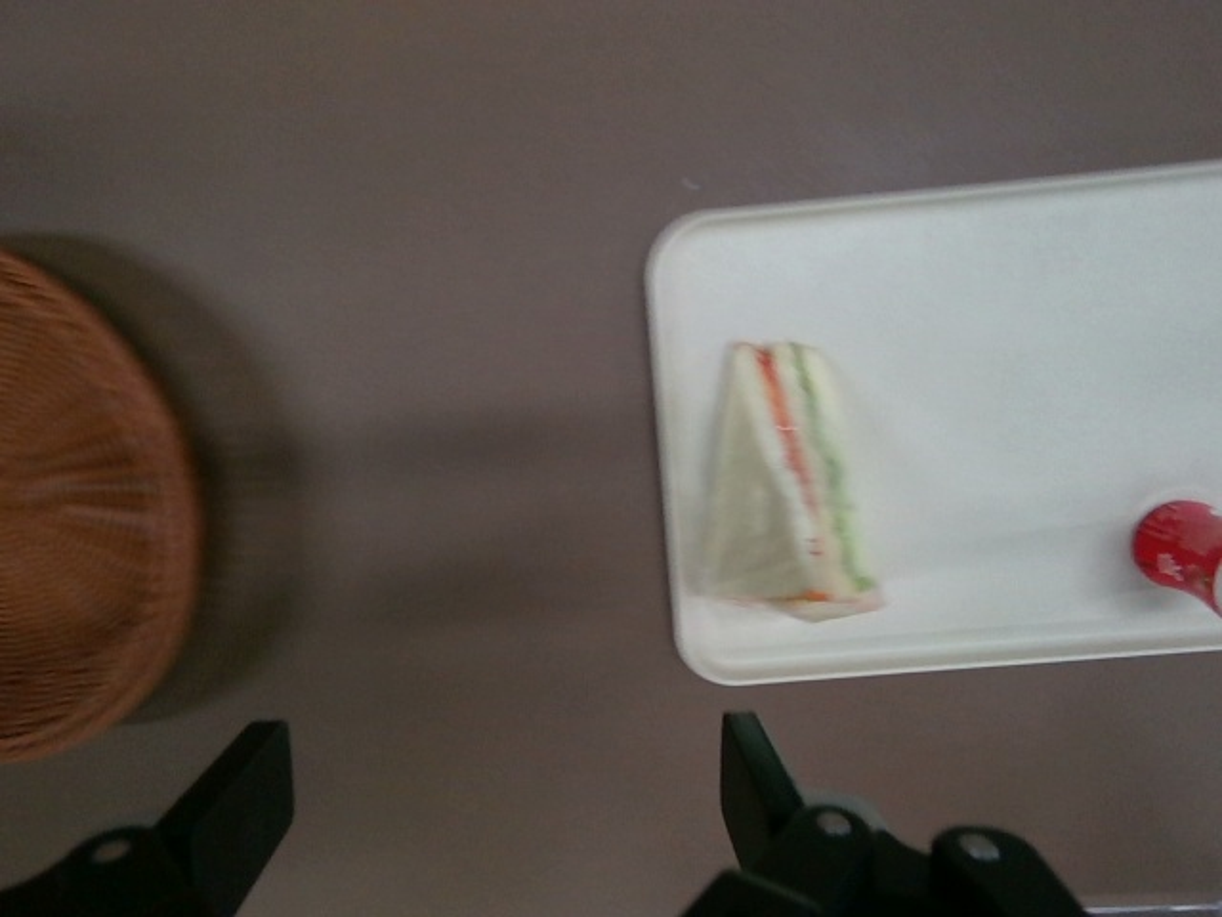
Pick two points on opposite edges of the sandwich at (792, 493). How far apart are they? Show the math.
Actual size ≈ 15.4 cm
Edges: (792, 344), (792, 612)
Size in the image = 612 − 344 = 268 px
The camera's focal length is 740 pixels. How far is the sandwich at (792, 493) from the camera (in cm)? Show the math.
Depth = focal length × actual size / size in the image = 740 × 15.4 / 268 = 42.5 cm
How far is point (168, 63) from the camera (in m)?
0.389
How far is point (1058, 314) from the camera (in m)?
0.394
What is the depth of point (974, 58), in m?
0.374
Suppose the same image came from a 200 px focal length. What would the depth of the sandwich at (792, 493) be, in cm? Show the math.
Depth = focal length × actual size / size in the image = 200 × 15.4 / 268 = 11.5 cm
